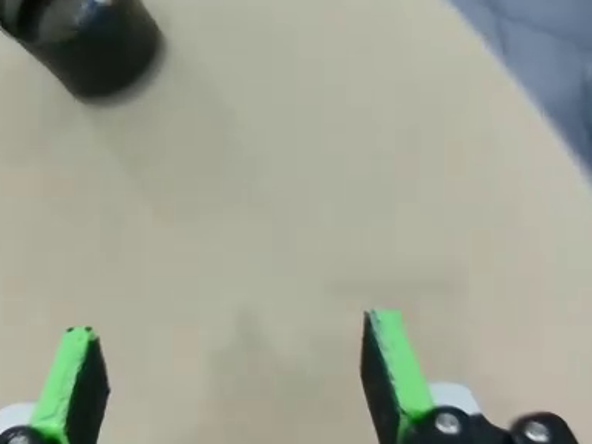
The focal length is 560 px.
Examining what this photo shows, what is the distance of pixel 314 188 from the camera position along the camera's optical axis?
1.147 feet

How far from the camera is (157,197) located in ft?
1.154

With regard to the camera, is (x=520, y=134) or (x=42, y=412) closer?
(x=42, y=412)

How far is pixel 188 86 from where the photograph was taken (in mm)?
365

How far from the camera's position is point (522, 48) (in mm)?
1321

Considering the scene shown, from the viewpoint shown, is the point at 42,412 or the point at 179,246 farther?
the point at 179,246

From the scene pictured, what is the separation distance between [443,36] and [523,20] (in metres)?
1.166

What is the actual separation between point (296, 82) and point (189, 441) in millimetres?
242

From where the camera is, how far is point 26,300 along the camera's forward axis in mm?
343

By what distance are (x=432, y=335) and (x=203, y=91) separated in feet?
0.712

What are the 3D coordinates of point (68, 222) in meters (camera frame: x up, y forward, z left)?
(0.000, 0.351, 0.152)

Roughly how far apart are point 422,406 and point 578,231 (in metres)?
0.288

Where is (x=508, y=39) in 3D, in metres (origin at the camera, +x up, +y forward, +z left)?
(0.466, 1.326, -0.560)

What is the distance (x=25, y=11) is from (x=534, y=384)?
1.315ft

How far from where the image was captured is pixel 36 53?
29.2 centimetres

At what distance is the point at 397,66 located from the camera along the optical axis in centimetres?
36.2

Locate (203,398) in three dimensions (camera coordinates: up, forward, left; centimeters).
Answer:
(-11.0, 33.0, 5.5)

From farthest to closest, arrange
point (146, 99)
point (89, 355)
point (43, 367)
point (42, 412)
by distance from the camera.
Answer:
1. point (146, 99)
2. point (43, 367)
3. point (89, 355)
4. point (42, 412)

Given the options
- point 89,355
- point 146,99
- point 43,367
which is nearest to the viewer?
point 89,355

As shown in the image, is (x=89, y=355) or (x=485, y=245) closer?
(x=89, y=355)

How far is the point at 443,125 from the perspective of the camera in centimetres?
35.4

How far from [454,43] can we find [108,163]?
251 mm

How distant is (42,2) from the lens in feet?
1.032
